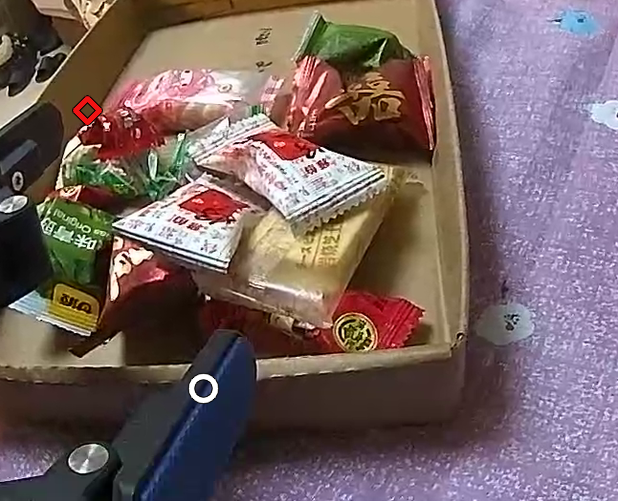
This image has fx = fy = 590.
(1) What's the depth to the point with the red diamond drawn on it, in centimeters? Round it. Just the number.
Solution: 33
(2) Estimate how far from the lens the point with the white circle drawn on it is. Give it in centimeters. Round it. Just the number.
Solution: 10
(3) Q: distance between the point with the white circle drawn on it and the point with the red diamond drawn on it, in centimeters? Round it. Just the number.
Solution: 27
